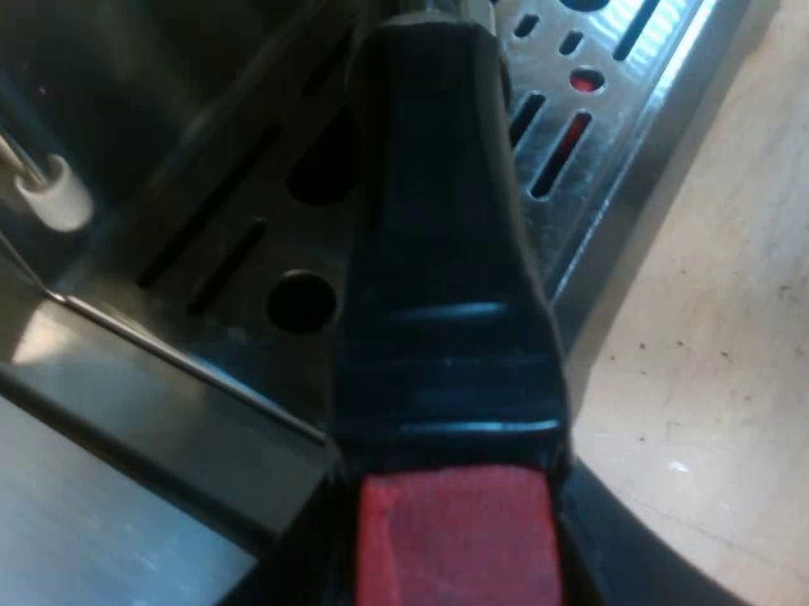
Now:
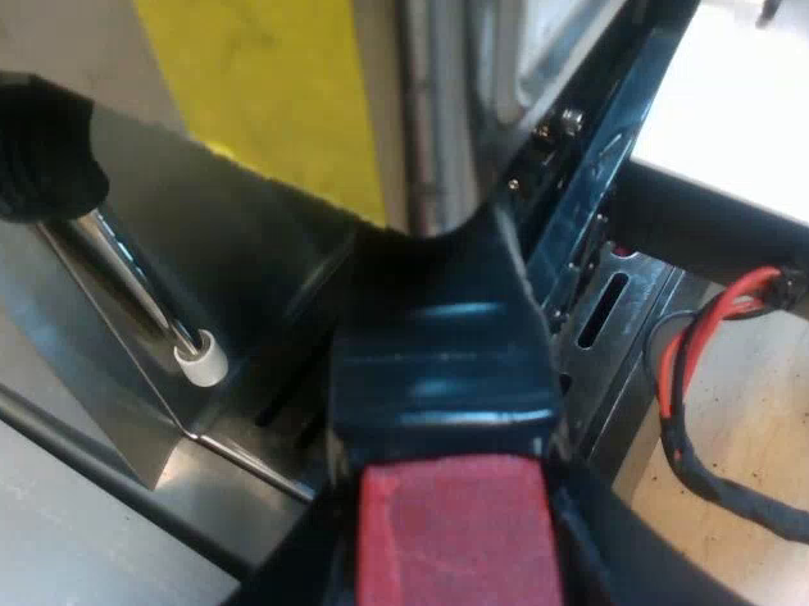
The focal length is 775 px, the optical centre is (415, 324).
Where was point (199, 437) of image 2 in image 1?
[66, 299]
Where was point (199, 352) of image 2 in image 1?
[49, 183]
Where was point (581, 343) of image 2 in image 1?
[534, 193]
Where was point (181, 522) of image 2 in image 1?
[47, 400]
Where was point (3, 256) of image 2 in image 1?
out of view
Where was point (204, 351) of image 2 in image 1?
[56, 181]
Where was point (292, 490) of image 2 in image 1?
[184, 362]
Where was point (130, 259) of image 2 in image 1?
out of view
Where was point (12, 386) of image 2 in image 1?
out of view
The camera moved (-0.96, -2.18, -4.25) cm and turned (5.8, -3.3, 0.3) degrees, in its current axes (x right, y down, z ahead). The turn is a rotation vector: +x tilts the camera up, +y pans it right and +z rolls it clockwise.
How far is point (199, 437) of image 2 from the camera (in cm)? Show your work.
Same point in image 1: (66, 299)
Lens distortion: small
With the camera's turn undone = (66, 299) rotated by (-5.8, 3.3, -0.3) degrees = (118, 379)
Disparity in x = 118 − 199 = -81 px
Pixels from centre = 118 − 415 = -297 px
Depth = (focal length × move right − pixels from centre × move ahead) ÷ disparity = (775 × (-0.96) − (-297) × (-4.25)) ÷ (-81) = (-744 − 1262.25) ÷ (-81) = -2006.25 ÷ (-81) = 24.8 cm
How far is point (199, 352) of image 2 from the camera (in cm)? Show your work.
Same point in image 1: (49, 183)
Lens distortion: small
With the camera's turn undone = (49, 183) rotated by (-5.8, 3.3, -0.3) degrees = (106, 267)
Disparity in x = 106 − 199 = -93 px
Pixels from centre = 106 − 415 = -309 px
Depth = (focal length × move right − pixels from centre × move ahead) ÷ disparity = (775 × (-0.96) − (-309) × (-4.25)) ÷ (-93) = (-744 − 1313.25) ÷ (-93) = -2057.25 ÷ (-93) = 22.1 cm
